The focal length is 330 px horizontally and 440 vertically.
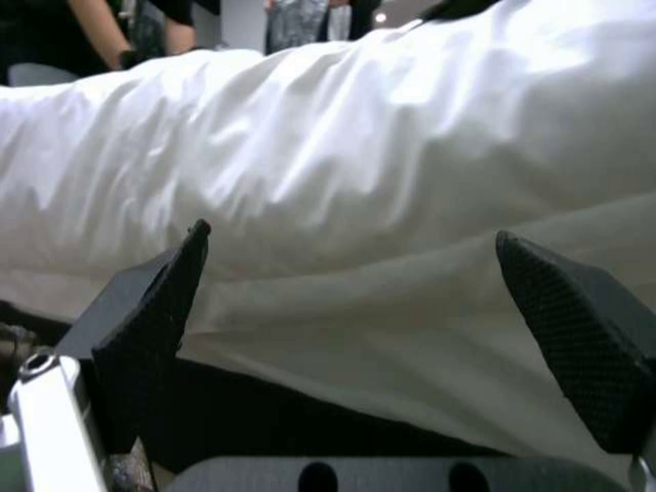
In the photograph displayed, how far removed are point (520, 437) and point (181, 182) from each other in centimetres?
26.5

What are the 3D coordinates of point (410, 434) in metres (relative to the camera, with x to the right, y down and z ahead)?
(0.062, 0.109, 0.253)

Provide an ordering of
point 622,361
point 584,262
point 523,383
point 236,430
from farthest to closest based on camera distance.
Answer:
1. point 236,430
2. point 523,383
3. point 584,262
4. point 622,361

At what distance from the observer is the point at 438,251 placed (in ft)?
0.550

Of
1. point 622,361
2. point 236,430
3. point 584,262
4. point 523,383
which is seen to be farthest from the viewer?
point 236,430

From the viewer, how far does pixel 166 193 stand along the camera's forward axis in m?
0.266

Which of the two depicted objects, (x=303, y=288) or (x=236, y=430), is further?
(x=236, y=430)

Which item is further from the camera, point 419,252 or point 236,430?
point 236,430

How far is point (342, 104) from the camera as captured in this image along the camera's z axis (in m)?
0.202

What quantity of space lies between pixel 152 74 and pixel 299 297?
9.70 inches

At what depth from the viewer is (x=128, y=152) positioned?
1.002 feet

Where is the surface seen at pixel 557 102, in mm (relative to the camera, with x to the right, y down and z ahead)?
(95, -45, 137)

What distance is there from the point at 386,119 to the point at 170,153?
18.7 centimetres

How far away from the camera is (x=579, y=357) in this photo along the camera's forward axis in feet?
0.280

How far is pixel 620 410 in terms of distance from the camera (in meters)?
0.074

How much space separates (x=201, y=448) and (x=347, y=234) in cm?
30.9

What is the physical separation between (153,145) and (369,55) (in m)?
0.198

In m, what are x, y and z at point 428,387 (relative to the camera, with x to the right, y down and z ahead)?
(0.064, 0.068, 0.213)

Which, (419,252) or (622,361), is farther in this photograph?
(419,252)

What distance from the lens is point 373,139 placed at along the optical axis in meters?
0.180

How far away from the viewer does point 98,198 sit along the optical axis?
319 mm

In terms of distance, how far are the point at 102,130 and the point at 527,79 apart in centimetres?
36.0

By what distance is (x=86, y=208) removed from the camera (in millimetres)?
324
